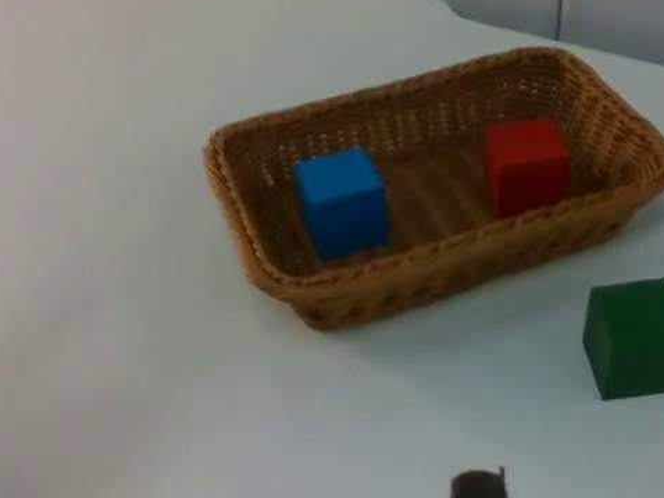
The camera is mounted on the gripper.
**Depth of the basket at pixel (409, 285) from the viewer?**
The camera is 52.9 centimeters from the basket at pixel (409, 285).

